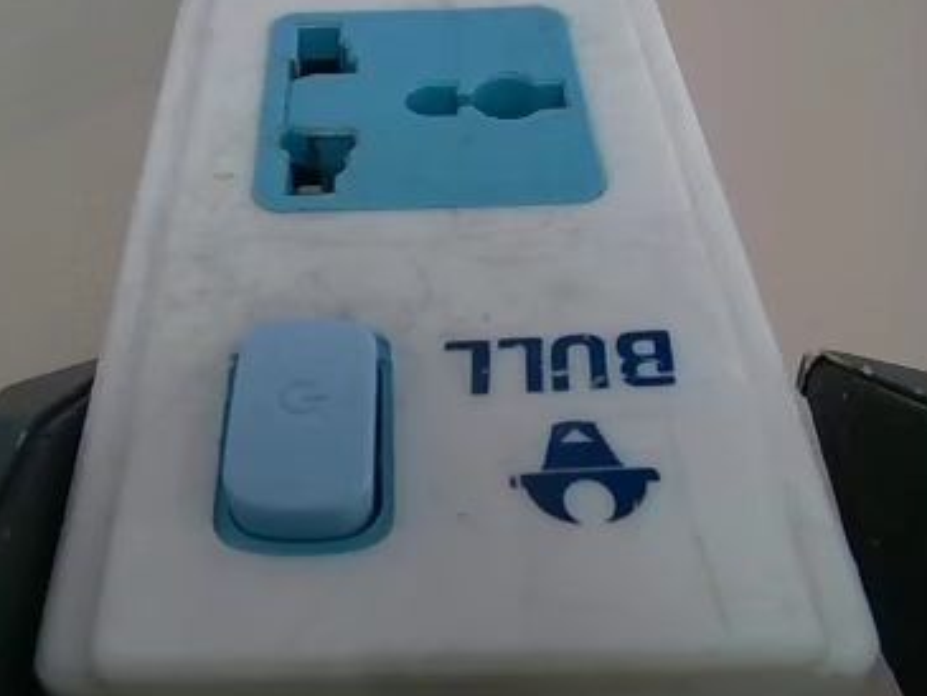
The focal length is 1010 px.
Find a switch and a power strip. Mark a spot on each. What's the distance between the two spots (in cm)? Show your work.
Switch: pixel (300, 471), depth ~ 6.5 cm
Power strip: pixel (453, 522), depth ~ 6.5 cm
Difference across the image ~ 1.0 cm
Depth difference = 6.5 - 6.5 = 0.0 cm
Total distance = sqrt(difference across the image**2 + depth difference**2) = sqrt(1.0**2 + 0.0**2) = 1.0 cm
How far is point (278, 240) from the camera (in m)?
0.083
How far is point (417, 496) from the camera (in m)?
0.066
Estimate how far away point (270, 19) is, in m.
0.105
